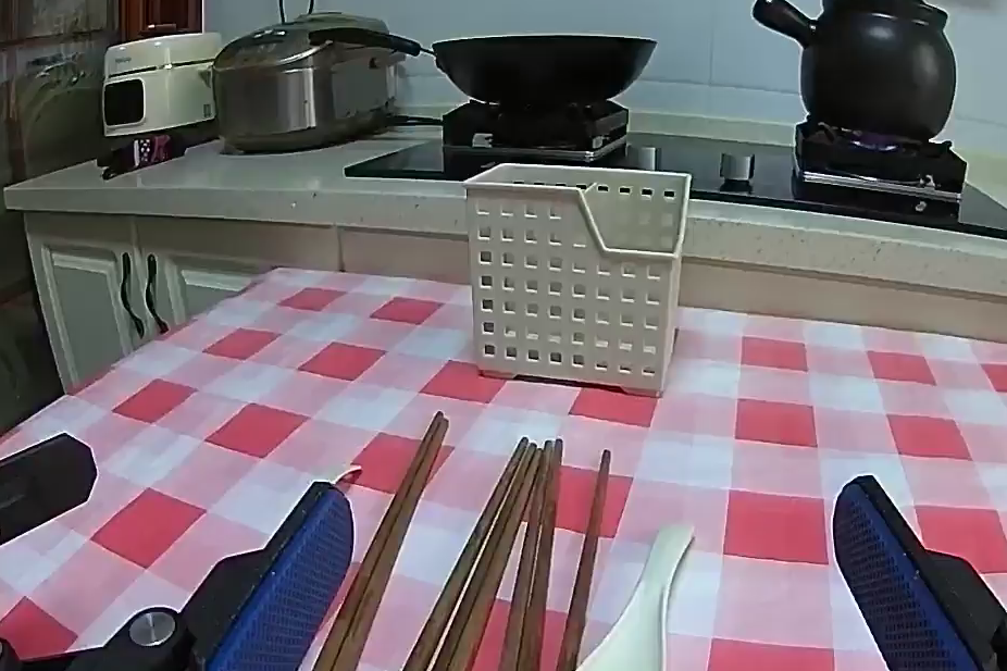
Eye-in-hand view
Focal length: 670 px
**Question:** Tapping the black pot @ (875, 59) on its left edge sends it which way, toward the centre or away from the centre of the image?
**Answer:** Away from the centre

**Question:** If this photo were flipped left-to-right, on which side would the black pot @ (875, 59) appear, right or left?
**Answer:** Left

